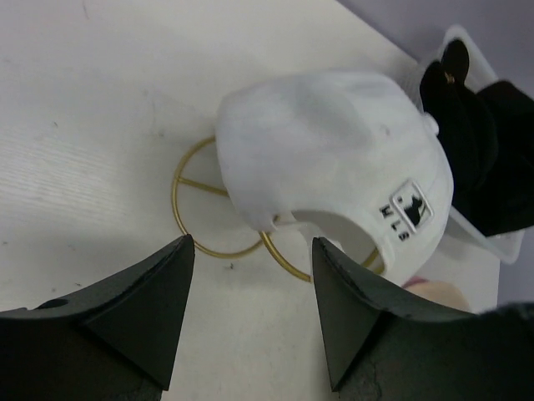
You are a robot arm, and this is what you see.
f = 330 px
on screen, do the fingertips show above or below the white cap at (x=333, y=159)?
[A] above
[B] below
[B]
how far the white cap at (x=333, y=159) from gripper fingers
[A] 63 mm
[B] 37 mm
[A]
